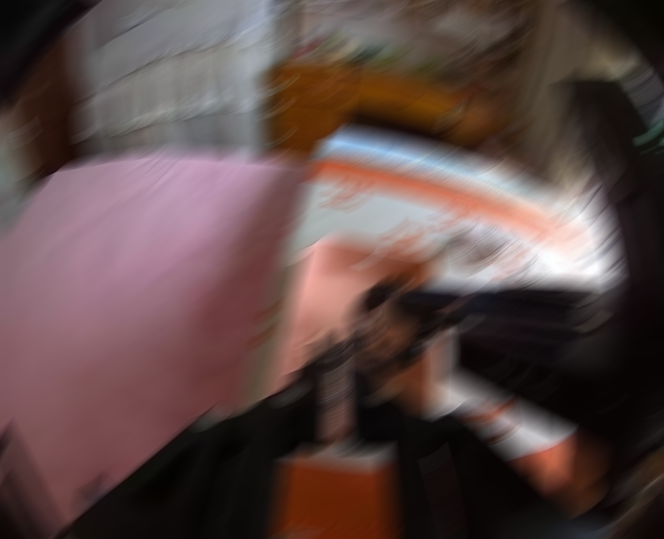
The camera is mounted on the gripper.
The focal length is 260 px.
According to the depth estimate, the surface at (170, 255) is 0.44 m from the camera.
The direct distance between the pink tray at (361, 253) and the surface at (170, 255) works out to 0.39 m.
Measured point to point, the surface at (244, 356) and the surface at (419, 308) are 0.30 m apart.
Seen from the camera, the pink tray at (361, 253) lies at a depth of 0.26 m.
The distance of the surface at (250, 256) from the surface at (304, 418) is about 0.41 m.
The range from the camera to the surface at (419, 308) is 0.12 m.
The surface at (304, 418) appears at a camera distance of 0.07 m.
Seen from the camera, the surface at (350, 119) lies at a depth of 1.08 m.
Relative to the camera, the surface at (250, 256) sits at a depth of 0.45 m.
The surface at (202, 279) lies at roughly 0.41 m from the camera.
